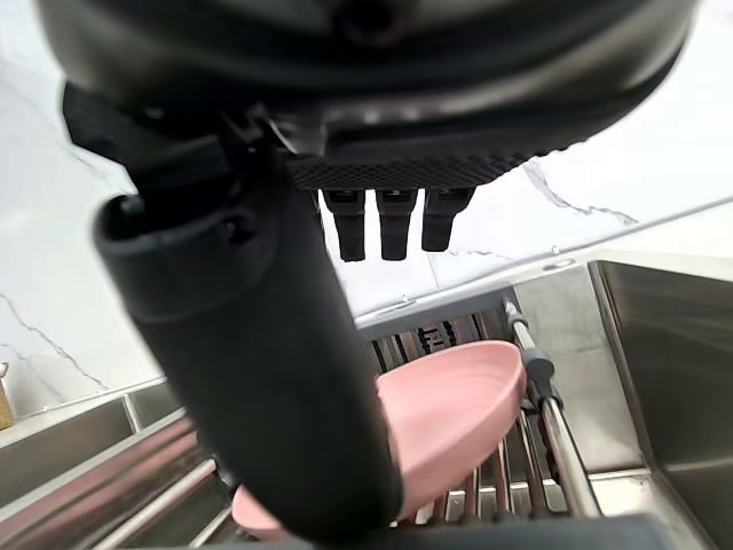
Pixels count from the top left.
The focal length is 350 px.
Along the viewing direction, how far away is pixel (87, 411) in centimeters? Return JSON. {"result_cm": 53.5}
Please tell me the depth of pixel (684, 194) as seen from the camera. Use centimeters. Return JSON. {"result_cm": 37.8}
Estimate the real-world distance between pixel (449, 165) and pixel (680, 523). Use centimeters. Return JSON. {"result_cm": 32.9}
Work out how far pixel (494, 33) is from pixel (684, 194). Use centimeters. Return JSON. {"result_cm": 47.8}
What's the range from the camera to pixel (680, 523) in centimeters? Return JSON. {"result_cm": 23.9}
Pixel (494, 33) and pixel (573, 374): which one is nearer to the camera? Return JSON. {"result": "pixel (494, 33)"}
From pixel (87, 411), how far is pixel (573, 374) in centimeters? Return JSON. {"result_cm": 67.3}
